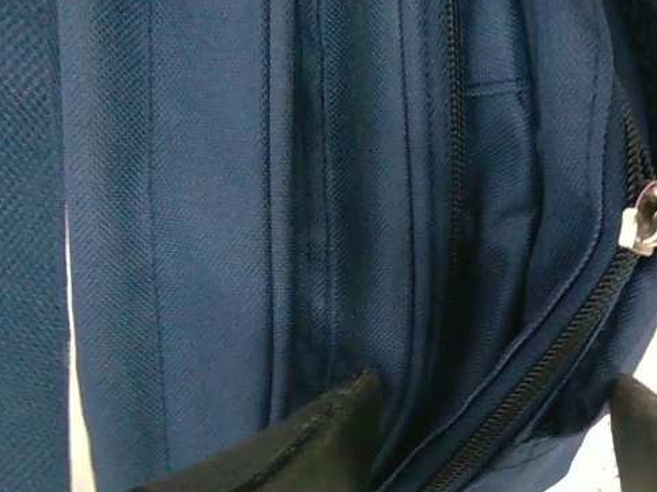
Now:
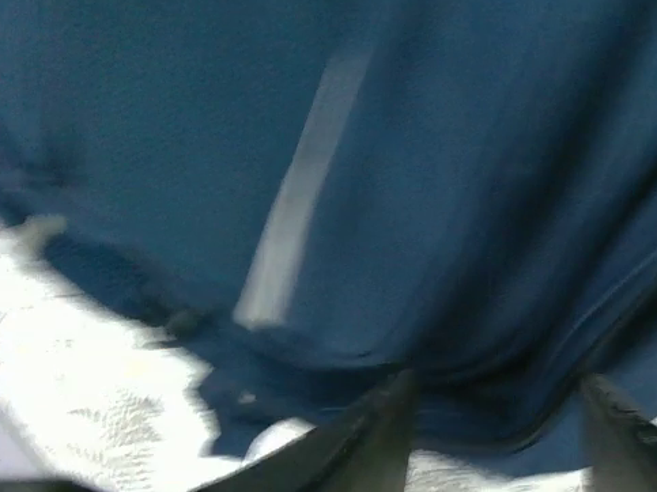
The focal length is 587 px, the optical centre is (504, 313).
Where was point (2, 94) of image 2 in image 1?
out of view
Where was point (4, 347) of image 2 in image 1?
out of view
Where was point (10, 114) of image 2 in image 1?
out of view
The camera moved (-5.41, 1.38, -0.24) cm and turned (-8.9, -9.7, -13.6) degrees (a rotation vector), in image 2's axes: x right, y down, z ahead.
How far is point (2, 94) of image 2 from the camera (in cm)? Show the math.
Match in image 1: out of view, so can't triangulate
Depth by eye ≈ 19.3 cm
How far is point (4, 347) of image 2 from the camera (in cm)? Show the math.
Match in image 1: out of view, so can't triangulate
Depth by eye ≈ 39.0 cm
